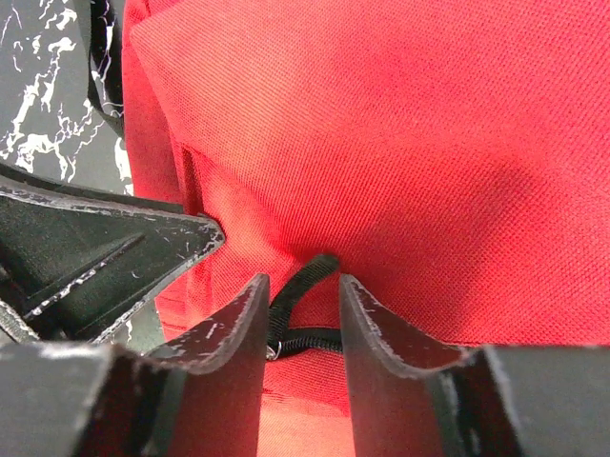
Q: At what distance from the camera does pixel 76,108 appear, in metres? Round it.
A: 0.28 metres
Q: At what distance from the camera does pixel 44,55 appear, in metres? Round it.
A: 0.28 metres
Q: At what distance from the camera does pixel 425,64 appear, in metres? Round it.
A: 0.12 metres
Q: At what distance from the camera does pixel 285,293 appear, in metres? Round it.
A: 0.14 metres
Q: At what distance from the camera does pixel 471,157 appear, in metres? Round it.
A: 0.11 metres
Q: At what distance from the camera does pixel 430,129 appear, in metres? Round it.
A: 0.12 metres
